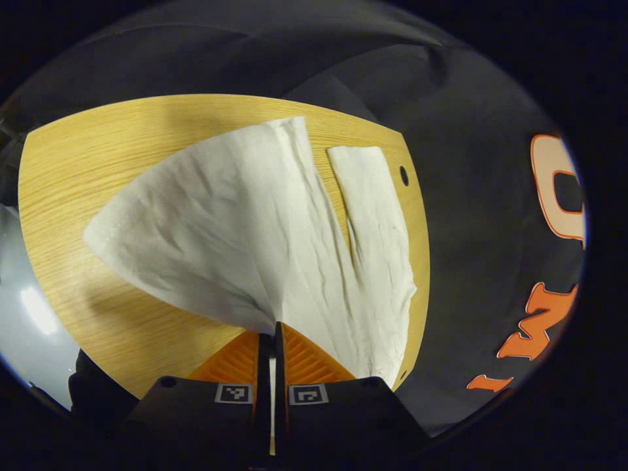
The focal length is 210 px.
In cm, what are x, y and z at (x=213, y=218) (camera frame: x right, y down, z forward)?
(-7.7, -1.6, 14.7)

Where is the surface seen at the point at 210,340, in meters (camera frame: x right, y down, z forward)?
(-0.082, 0.101, 0.139)

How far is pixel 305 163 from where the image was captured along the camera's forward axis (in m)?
0.218

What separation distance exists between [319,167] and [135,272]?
231 mm

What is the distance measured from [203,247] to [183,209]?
36 millimetres

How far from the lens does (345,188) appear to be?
10.87 inches

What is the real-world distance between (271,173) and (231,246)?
0.088 meters

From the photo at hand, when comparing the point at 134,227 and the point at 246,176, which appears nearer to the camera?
the point at 134,227

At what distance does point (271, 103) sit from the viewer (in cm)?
20.2

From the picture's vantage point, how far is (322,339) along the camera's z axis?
0.224 metres

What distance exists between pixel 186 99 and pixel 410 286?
524mm

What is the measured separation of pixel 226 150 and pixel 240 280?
0.410 feet

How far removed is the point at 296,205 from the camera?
0.208m

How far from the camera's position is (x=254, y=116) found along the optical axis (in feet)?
0.602

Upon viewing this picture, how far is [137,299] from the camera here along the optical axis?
0.337ft

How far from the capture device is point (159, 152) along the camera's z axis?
12.0cm

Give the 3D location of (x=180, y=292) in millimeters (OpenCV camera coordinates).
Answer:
(-94, 48, 124)

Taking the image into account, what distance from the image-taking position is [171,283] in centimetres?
12.0

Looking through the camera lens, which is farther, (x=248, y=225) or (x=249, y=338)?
(x=248, y=225)

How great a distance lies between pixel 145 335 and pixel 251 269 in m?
0.110
